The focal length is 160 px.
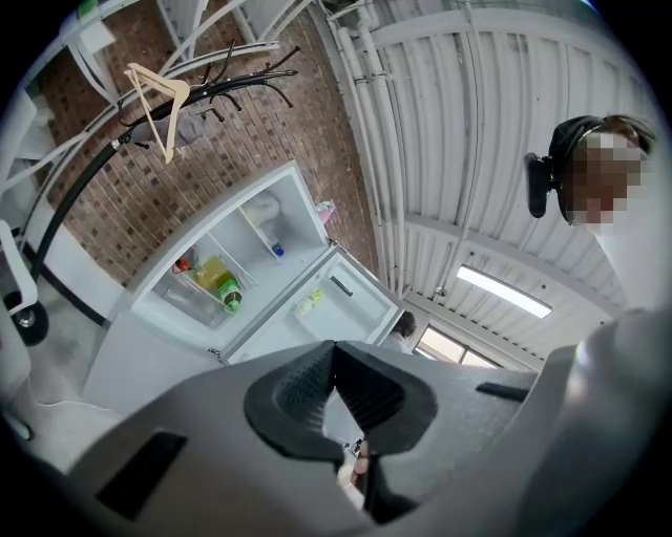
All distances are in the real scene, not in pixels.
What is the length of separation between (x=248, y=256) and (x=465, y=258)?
2.44 metres

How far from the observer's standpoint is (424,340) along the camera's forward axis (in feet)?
9.64

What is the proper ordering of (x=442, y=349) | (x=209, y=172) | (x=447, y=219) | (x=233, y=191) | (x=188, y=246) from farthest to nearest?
(x=442, y=349), (x=447, y=219), (x=209, y=172), (x=233, y=191), (x=188, y=246)

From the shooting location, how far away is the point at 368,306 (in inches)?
28.28

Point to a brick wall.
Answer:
(116, 198)

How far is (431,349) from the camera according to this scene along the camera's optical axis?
277.0cm

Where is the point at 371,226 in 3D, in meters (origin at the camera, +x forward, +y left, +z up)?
(2.039, -0.481, 0.557)

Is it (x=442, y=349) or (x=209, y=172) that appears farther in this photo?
(x=442, y=349)

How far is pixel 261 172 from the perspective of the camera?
612 millimetres

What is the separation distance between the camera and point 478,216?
1281 mm

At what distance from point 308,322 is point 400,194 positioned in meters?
1.45

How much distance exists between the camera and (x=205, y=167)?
0.66 m

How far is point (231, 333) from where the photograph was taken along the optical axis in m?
0.65

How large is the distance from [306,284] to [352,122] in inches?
59.35

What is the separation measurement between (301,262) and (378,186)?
1.27 m

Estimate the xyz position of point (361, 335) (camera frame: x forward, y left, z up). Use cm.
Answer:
(66.9, -11.9, -30.1)

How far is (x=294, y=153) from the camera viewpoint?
3.244 feet

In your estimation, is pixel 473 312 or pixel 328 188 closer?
pixel 328 188
